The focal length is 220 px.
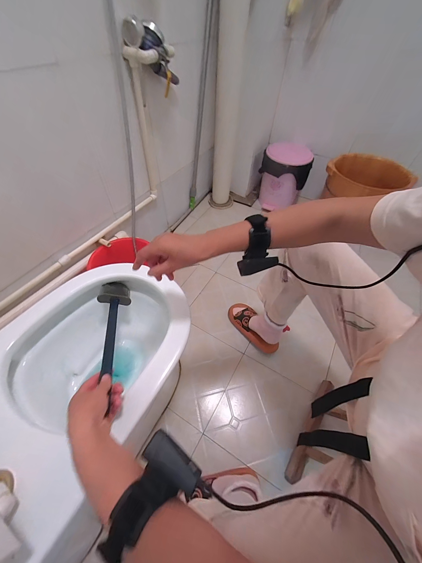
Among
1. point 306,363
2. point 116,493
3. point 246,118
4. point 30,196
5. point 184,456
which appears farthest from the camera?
point 246,118

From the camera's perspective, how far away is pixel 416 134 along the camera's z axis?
1013 mm

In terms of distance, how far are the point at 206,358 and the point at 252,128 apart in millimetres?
1375

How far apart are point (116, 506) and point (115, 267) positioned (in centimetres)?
47.5

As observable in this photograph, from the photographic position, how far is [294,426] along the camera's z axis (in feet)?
2.352

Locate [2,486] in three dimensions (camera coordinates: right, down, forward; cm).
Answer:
(-28.4, 27.9, 29.9)

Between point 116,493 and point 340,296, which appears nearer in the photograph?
point 116,493

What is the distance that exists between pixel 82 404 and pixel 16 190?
694mm

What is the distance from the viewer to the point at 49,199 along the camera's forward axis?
0.721m

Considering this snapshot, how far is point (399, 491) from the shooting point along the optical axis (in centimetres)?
19.3

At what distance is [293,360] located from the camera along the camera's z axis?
2.727ft

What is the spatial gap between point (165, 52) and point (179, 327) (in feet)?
2.833

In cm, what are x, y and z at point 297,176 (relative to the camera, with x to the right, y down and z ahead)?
(49.8, -60.6, 127.1)

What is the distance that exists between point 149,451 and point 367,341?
17.31 inches

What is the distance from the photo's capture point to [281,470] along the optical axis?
64.4 cm

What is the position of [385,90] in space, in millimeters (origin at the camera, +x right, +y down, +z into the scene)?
(748, -819, 945)

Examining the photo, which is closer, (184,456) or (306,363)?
(184,456)

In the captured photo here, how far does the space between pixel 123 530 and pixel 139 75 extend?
3.423 feet

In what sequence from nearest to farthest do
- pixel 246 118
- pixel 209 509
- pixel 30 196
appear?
pixel 209 509 < pixel 30 196 < pixel 246 118

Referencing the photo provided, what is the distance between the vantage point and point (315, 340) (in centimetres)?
86.8

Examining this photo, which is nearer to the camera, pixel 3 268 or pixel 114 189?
pixel 3 268

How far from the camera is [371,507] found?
0.318 metres

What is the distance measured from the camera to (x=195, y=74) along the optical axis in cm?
93.4
